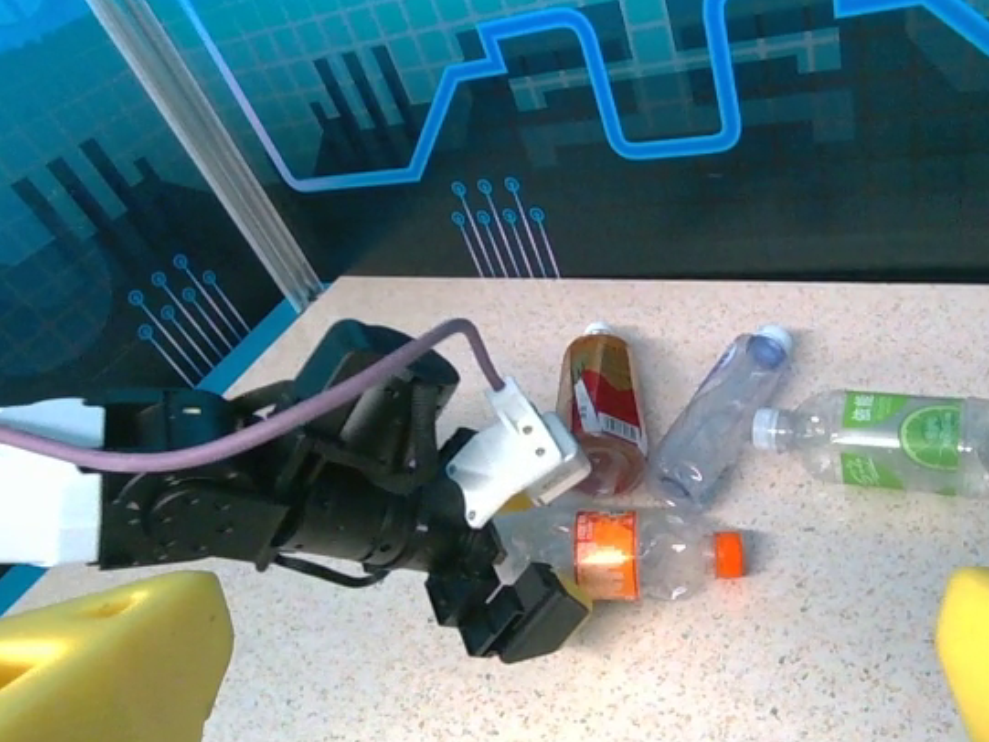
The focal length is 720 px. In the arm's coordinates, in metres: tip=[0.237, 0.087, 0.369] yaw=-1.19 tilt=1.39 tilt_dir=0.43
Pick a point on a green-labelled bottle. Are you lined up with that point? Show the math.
Green-labelled bottle: at (896, 439)
Spot straight below the gripper: below the picture
Offset right in the picture ≈ 0.132 m
Offset up in the picture ≈ 0.281 m
Picture right, in the arm's axes = (cos(yaw), sin(yaw)) = (cos(-1.19), sin(-1.19)) = (0.372, -0.928)
Picture up, in the arm's axes = (-sin(yaw), cos(yaw)) = (0.928, 0.372)
Move = offset right * picture right + offset up * picture up = 0.132 * (0.372, -0.928) + 0.281 * (0.928, 0.372) = (0.310, -0.018) m
Target = tip + move = (0.237, 0.087) + (0.310, -0.018) = (0.547, 0.069) m
Distance to move = sqrt(0.310^2 + (-0.018)^2) = 0.311 m
Lined up (within 0.02 m)? 0.311 >= 0.02, so no
